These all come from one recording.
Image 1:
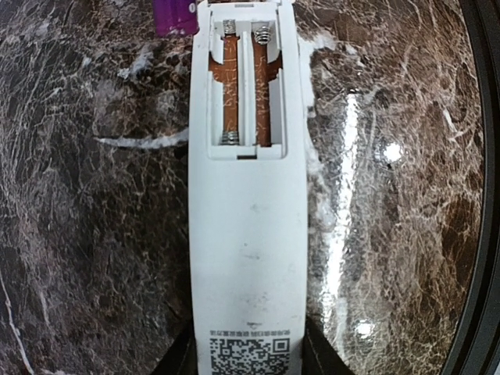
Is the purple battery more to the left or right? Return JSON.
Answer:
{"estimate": "left"}
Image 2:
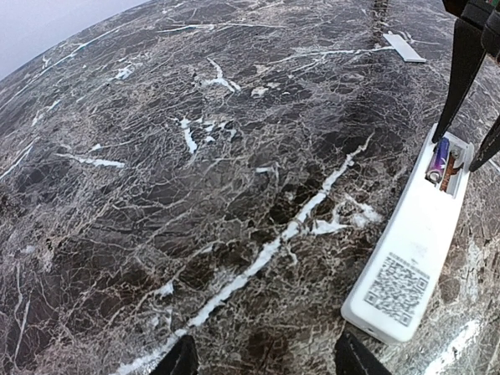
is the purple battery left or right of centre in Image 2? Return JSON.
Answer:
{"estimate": "right"}
